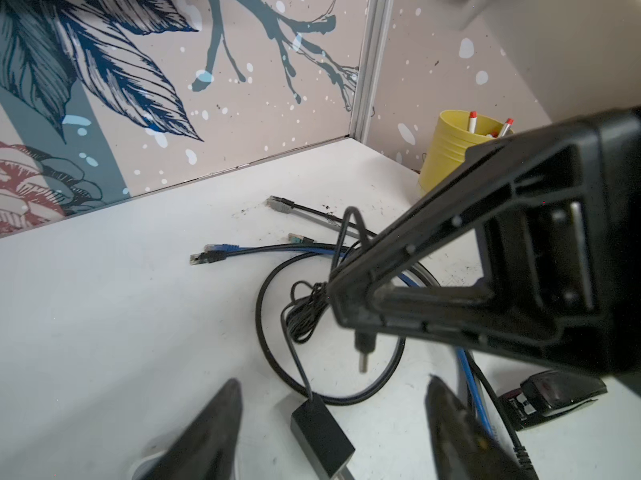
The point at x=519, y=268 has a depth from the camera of 8.2 centimetres.
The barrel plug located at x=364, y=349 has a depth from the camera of 9.9 centimetres.
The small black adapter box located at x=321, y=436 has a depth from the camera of 20.7 centimetres.
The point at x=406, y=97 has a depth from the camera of 64.2 centimetres.
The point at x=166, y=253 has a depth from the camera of 36.6 centimetres.
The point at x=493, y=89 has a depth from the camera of 50.1 centimetres.
